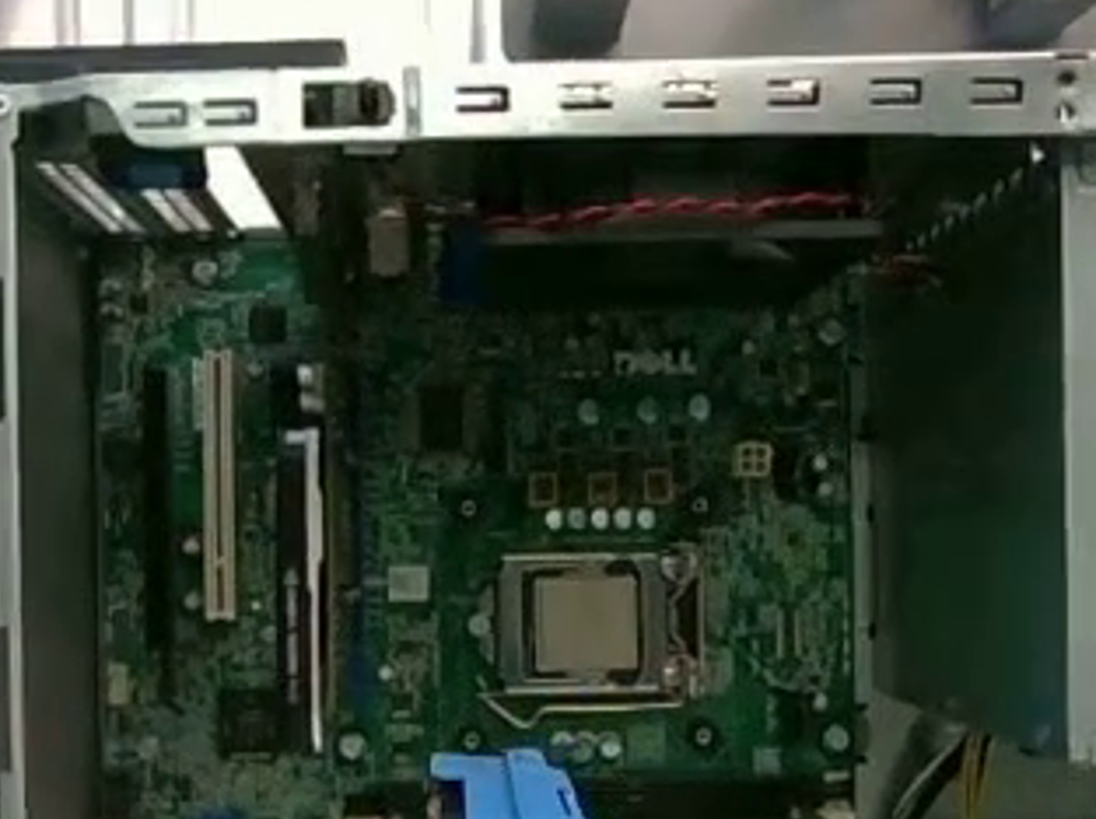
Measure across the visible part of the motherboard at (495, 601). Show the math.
True size ~ 24.0 cm
Opposite edges: (107, 607), (853, 597)
Size in the image = sqrt((853 - 107)**2 + (607 - 597)**2) = 746 px
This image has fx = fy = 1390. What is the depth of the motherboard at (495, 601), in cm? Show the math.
Depth = focal length * true size / size in the image = 1390 * 24.0 / 746 = 44.7 cm
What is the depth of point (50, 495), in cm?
35.9
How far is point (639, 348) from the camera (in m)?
0.45
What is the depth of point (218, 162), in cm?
36.9
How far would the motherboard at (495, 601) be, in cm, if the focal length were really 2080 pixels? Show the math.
Depth = focal length * true size / size in the image = 2080 * 24.0 / 746 = 66.9 cm
